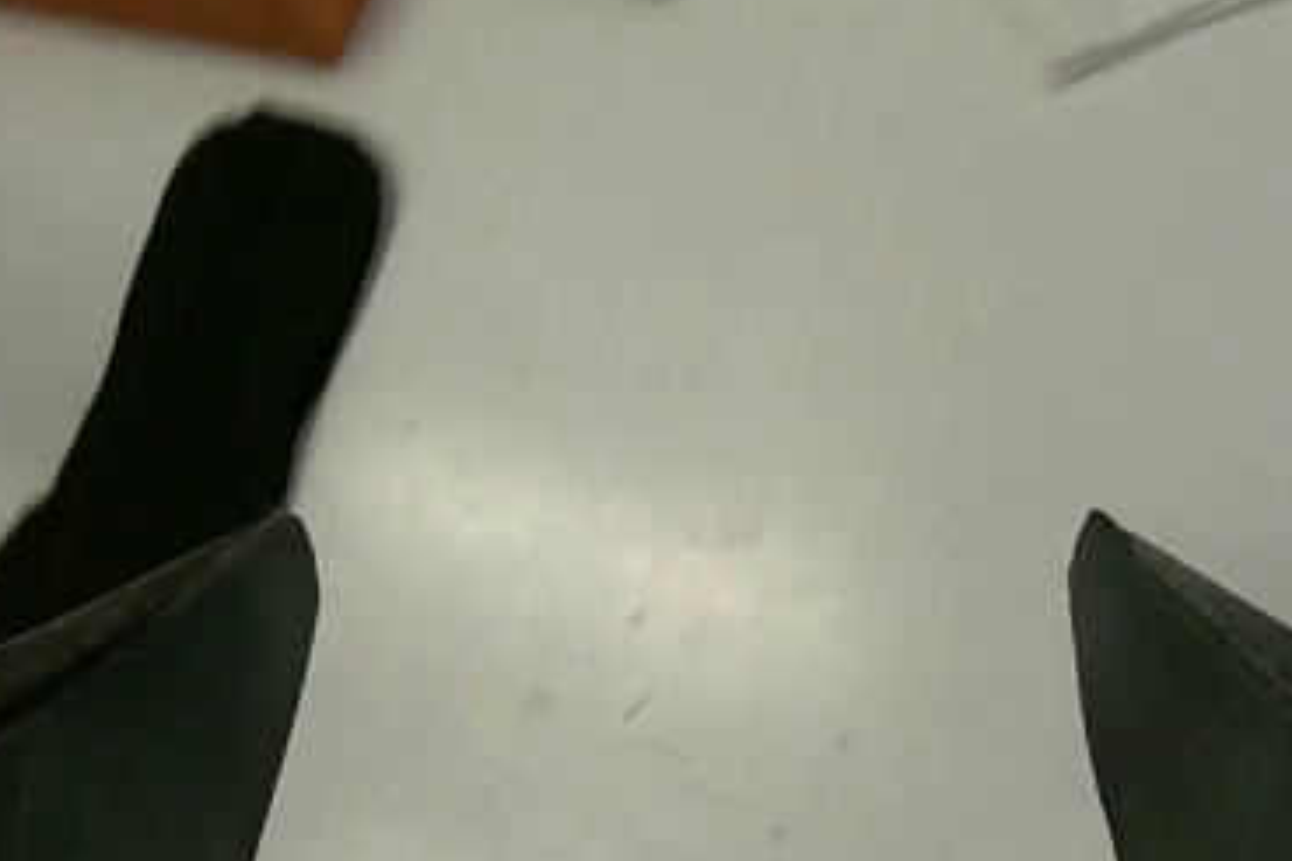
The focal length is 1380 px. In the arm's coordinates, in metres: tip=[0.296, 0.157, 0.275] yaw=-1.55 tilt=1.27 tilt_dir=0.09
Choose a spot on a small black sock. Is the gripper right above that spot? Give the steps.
Small black sock: at (260, 253)
Going straight down, the gripper lands at: (946, 798)
Offset right in the image ≈ -0.230 m
Offset up in the image ≈ 0.189 m
Image right, in the arm's axes = (cos(yaw), sin(yaw)) = (cos(-1.55), sin(-1.55)) = (0.021, -1.000)
Image up, in the arm's axes = (-sin(yaw), cos(yaw)) = (1.000, 0.021)
Move = offset right × image right + offset up × image up = -0.230 × (0.021, -1.000) + 0.189 × (1.000, 0.021) = (0.184, 0.234) m
Target = tip + move = (0.296, 0.157) + (0.184, 0.234) = (0.480, 0.391) m
Distance to move = √(0.184² + 0.234²) = 0.298 m
Lined up (within 0.02 m)? 0.298 ≥ 0.02, so no
